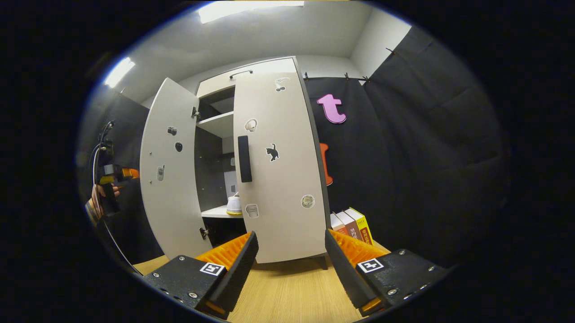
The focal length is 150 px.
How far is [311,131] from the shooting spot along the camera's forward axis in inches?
18.10

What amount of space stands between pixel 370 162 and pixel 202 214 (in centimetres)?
104.3

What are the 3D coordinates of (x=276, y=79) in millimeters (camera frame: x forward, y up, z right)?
(503, 414, -50)

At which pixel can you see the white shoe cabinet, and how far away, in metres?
(220, 130), 0.700 metres

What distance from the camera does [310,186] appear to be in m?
0.438

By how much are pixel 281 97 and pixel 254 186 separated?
1.258ft

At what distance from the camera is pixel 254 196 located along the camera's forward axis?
446mm

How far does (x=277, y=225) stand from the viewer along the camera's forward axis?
0.429 metres

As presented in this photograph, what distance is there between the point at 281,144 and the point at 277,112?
13.7cm

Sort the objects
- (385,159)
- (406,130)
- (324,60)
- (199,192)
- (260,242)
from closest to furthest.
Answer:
(260,242) → (199,192) → (406,130) → (385,159) → (324,60)

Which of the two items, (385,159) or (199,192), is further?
(385,159)

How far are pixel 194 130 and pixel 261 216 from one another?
51.7cm

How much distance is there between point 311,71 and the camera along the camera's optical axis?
1403 mm

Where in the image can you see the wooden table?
(291, 296)

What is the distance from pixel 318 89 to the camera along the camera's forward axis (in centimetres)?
100.5

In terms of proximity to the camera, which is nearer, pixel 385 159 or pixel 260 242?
pixel 260 242

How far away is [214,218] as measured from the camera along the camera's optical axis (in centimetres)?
57.4

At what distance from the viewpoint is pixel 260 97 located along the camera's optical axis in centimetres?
49.2

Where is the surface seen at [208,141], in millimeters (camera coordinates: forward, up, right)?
(666, 144, -421)
